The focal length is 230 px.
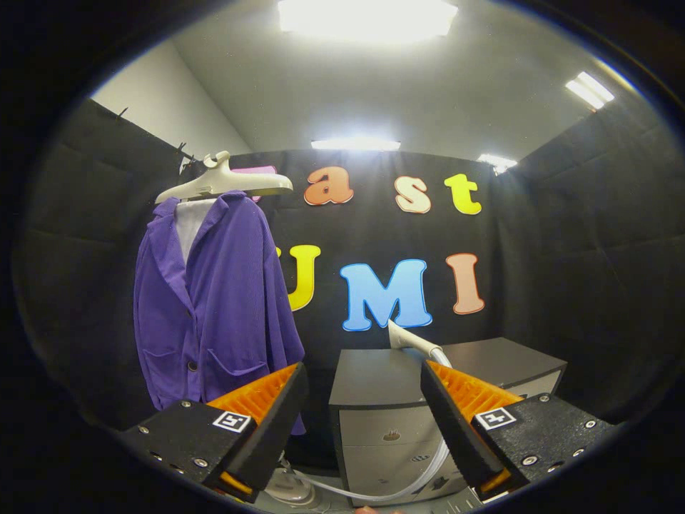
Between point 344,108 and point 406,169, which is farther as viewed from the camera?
point 344,108

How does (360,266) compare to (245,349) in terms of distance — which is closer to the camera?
(245,349)

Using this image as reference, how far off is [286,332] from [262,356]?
0.243 feet

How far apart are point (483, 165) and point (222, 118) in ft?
10.29

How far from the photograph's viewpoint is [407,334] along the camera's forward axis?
0.56 metres

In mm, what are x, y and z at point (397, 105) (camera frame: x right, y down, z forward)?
(628, -2182, 2268)

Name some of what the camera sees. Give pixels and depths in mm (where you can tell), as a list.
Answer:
- jacket (213, 308): 351 mm
- low cabinet (373, 382): 390 mm
- pale hanger (223, 183)

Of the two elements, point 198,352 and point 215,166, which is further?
point 215,166

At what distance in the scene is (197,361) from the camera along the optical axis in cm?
31.6

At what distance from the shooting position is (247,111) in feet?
7.87

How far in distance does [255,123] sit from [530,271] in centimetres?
366.9

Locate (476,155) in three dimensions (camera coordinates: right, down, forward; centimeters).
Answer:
(208.0, -190.6, 296.0)

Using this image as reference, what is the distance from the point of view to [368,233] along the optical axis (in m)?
0.96

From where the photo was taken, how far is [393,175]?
1072 millimetres

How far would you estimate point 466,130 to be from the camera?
2.47 m

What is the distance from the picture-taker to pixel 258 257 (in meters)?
0.40

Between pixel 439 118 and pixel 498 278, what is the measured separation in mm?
2711

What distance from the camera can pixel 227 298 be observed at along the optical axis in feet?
1.19
